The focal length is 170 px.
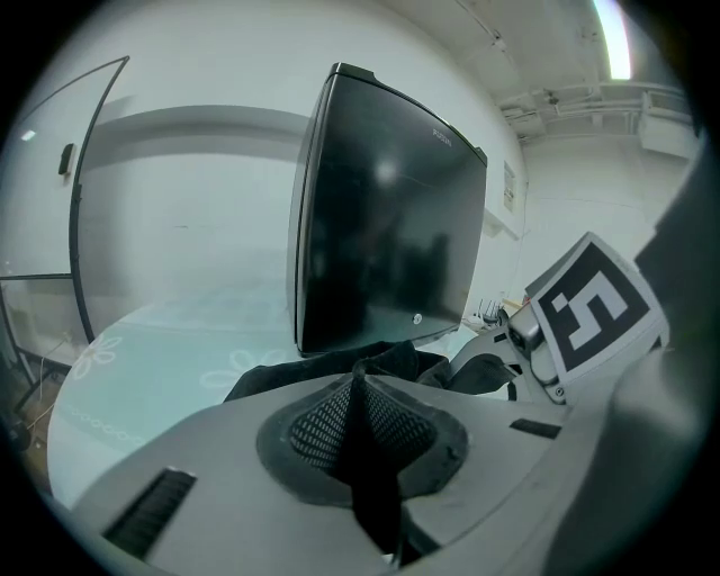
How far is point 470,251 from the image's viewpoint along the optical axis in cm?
34.3

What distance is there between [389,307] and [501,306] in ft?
8.74

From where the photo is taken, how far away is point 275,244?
0.71m

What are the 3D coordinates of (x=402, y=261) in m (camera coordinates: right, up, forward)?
(0.068, 0.043, 0.261)

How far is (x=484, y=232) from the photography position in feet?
4.84

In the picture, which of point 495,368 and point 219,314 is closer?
point 495,368

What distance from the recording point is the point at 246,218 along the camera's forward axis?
63.2 cm

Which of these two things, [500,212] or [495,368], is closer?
[495,368]

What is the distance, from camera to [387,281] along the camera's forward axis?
0.854 ft

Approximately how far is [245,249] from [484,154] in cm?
90.2

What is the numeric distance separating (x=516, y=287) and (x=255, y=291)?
314.9cm

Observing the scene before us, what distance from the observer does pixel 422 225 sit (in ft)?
0.85

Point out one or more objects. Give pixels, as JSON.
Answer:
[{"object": "walls", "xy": [192, 192]}, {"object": "ceiling light strip", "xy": [615, 39]}]

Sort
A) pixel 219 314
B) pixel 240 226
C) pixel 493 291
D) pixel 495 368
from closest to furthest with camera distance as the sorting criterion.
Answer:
pixel 495 368 → pixel 219 314 → pixel 240 226 → pixel 493 291

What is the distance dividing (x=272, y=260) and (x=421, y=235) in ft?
2.24

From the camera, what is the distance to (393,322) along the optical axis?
289 millimetres

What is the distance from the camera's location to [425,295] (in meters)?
0.31

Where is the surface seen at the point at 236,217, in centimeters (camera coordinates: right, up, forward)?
(-53.1, 31.0, 61.2)
